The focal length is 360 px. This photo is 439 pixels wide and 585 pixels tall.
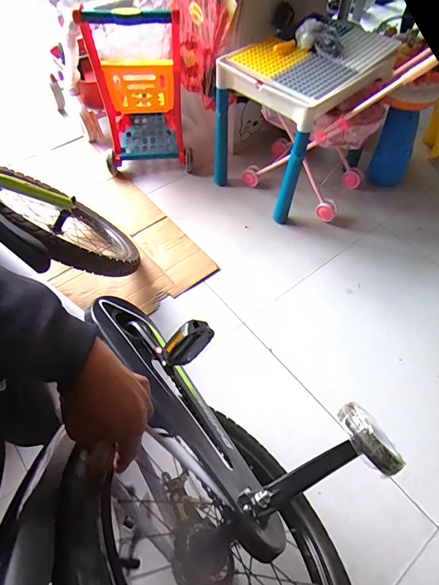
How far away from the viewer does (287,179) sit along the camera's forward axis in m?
1.027

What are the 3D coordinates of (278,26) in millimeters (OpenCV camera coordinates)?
(179, -804, 1076)

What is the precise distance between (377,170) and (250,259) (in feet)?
1.907

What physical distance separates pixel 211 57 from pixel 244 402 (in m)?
1.005

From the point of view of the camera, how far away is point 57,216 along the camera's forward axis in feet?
2.956

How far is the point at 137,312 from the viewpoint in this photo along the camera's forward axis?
0.660 m

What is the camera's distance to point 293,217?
1162 mm

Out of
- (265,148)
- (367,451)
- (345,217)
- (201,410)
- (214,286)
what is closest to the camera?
(367,451)

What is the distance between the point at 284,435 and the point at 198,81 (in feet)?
3.799

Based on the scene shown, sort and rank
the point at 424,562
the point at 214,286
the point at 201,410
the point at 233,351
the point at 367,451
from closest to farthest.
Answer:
1. the point at 367,451
2. the point at 201,410
3. the point at 424,562
4. the point at 233,351
5. the point at 214,286

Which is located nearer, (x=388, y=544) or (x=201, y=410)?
(x=201, y=410)

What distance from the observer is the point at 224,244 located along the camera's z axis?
1131mm

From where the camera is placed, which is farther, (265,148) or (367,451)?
(265,148)

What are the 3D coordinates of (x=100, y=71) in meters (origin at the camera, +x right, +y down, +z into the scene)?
(-0.376, -0.699, 1.125)

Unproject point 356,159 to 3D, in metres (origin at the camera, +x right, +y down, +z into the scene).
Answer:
(0.498, -0.482, 1.290)

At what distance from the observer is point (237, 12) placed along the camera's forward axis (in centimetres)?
95.7

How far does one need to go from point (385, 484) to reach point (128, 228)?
39.04 inches

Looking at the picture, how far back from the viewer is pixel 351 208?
1.170m

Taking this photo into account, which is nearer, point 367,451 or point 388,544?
point 367,451

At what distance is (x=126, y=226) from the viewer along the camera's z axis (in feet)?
3.854

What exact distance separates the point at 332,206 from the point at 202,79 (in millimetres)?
597

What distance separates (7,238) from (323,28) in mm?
987

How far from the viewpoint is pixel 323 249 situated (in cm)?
110.8
